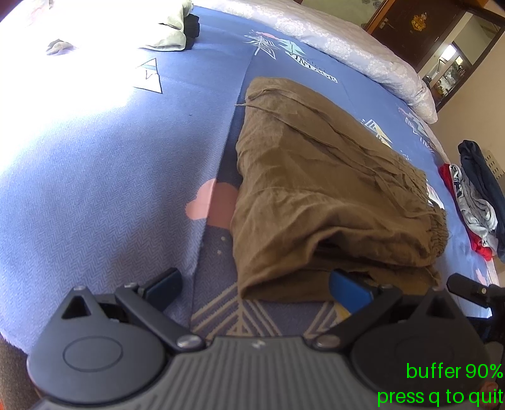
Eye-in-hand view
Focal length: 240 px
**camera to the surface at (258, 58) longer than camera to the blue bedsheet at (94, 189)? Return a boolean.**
True

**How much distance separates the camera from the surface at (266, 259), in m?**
0.138 metres.

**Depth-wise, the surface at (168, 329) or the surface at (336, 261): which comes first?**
The surface at (168, 329).

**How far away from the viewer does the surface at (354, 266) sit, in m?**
0.164 metres.

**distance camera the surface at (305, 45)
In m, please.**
0.664 metres.

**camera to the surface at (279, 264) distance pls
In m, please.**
0.138 metres.

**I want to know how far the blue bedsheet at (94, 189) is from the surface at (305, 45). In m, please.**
0.838 metres.

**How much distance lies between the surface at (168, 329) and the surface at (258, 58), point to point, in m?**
0.506 metres.

